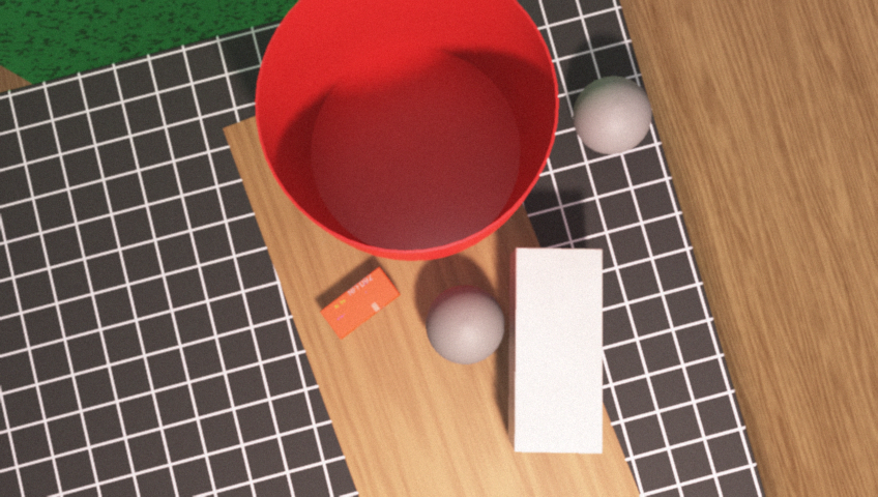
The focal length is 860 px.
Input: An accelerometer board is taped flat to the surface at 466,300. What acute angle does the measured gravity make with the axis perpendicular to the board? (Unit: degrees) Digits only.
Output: 37
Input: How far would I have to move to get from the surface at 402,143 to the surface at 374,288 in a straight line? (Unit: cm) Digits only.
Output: 13
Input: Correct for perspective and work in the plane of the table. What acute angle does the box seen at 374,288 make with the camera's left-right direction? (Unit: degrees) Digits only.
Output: 37
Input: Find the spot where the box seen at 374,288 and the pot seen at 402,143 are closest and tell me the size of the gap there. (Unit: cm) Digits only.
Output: 1
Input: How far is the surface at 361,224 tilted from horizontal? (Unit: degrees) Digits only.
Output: 0
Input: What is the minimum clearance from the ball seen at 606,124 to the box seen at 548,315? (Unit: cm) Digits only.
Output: 9
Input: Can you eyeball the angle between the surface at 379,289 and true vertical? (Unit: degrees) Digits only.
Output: 90
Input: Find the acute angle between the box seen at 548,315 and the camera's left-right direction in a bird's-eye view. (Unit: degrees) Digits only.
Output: 89
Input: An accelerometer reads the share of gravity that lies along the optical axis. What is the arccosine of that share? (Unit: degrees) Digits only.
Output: 5
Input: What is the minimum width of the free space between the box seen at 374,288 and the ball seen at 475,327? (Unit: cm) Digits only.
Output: 3
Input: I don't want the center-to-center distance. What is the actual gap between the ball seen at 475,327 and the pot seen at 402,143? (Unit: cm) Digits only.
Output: 3
